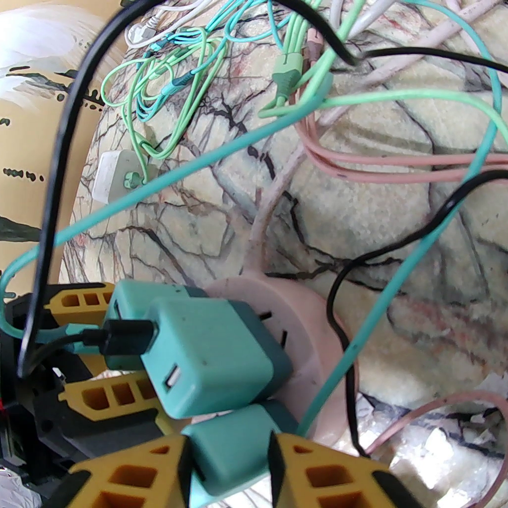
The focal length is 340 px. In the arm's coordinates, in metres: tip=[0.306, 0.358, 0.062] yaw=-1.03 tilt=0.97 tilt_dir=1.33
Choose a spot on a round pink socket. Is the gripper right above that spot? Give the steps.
Round pink socket: at (310, 323)
Where the gripper would land: (307, 398)
Offset right in the image ~ -0.004 m
Offset up in the image ~ 0.028 m
Image right, in the arm's axes = (cos(yaw), sin(yaw)) = (cos(-1.03), sin(-1.03)) = (0.515, -0.857)
Image up, in the arm's axes = (-sin(yaw), cos(yaw)) = (0.857, 0.515)
Move = offset right * image right + offset up * image up = -0.004 * (0.515, -0.857) + 0.028 * (0.857, 0.515) = (0.022, 0.018) m
Target = tip + move = (0.306, 0.358) + (0.022, 0.018) = (0.328, 0.376) m
Length of the move = sqrt(0.022**2 + 0.018**2) = 0.028 m
Lined up (within 0.02 m)? 0.028 >= 0.02, so no
